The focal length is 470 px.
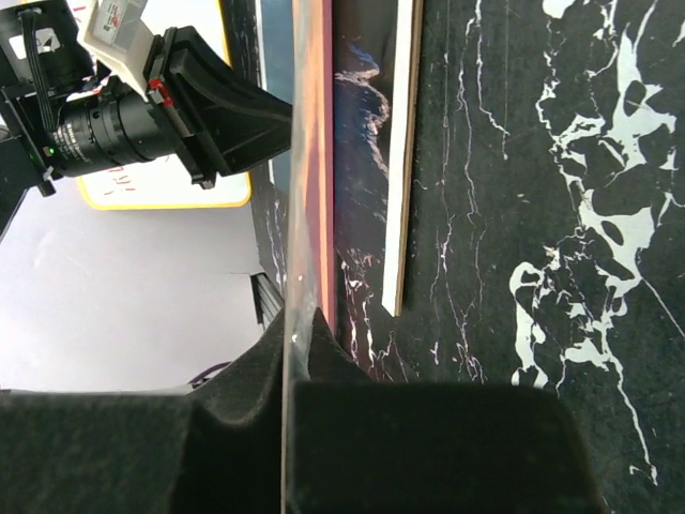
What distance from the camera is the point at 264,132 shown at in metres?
0.34

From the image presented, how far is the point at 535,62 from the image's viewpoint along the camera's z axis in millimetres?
174

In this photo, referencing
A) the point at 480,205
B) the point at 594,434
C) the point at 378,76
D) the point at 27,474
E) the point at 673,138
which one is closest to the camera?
the point at 27,474

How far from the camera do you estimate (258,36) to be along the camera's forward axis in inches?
18.87

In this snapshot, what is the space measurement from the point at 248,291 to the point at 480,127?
66.4 centimetres

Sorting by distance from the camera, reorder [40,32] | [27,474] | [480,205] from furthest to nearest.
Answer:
[40,32]
[480,205]
[27,474]

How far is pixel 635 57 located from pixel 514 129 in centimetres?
5.3

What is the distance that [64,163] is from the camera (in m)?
0.34

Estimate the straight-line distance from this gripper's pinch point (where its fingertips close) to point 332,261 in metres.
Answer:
0.26

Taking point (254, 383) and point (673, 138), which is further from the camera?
point (673, 138)

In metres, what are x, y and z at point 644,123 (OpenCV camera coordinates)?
(0.091, -0.040, 0.142)

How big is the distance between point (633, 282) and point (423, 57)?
0.478 feet

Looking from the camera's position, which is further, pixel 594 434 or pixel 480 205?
pixel 480 205

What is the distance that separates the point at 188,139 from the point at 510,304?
245 mm

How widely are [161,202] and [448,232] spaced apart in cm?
50.1

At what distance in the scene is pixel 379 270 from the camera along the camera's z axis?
321 mm

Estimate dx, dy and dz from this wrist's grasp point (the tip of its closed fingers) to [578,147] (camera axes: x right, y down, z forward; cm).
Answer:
(9.6, -5.7, 1.6)

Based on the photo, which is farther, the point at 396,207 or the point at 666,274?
the point at 396,207

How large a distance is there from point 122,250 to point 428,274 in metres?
0.59

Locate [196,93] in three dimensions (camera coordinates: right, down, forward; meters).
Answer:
(-0.098, -0.109, 0.307)

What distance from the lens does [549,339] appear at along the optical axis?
19.6 cm

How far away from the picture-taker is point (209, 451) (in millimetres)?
43

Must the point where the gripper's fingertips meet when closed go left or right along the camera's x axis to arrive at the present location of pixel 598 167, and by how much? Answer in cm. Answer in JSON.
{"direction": "right", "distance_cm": 10.1}

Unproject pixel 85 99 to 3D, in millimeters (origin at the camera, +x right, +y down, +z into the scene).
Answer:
(-189, -116, 331)

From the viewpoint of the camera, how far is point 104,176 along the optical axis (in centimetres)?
64.1

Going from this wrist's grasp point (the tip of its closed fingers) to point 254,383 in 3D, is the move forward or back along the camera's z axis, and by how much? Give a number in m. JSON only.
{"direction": "back", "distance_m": 0.067}

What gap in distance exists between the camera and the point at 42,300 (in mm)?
689
